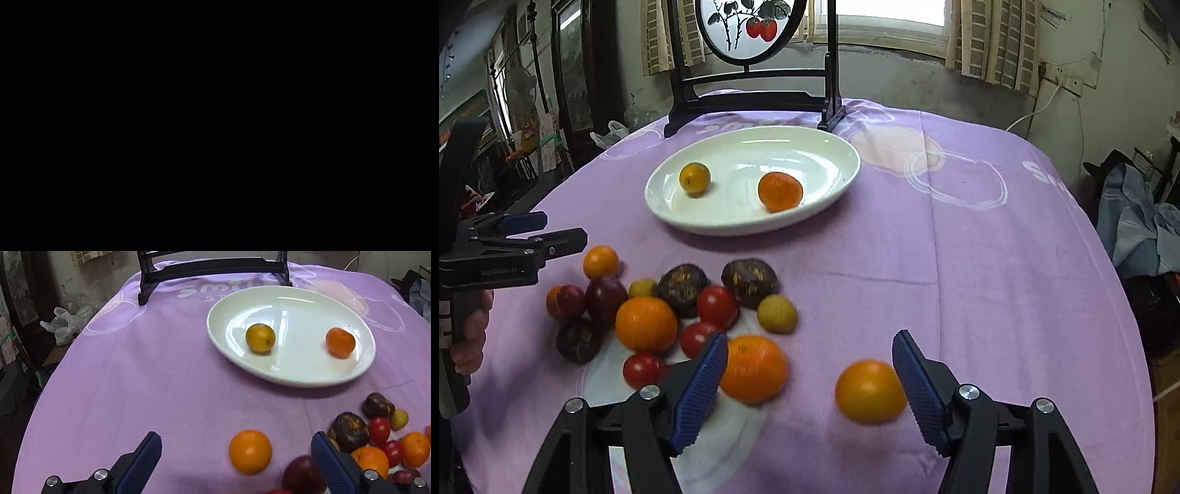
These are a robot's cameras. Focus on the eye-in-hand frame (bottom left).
need width of the loose orange at (250, 452)
(Unit: inches)
Answer:
1.4 inches
I'm trying to figure out if the loose orange at (250, 452) or the orange mandarin at (340, 342) is closer to the camera. Which?
Answer:
the loose orange
I'd like to know the distance between the yellow-orange citrus at (260, 338) and the white plate at (363, 365). (Unit: inches)
Answer:
5.3 inches
Can you tell how far the white plate at (363, 365) is from the camera in inches?
Answer:
8.1 inches
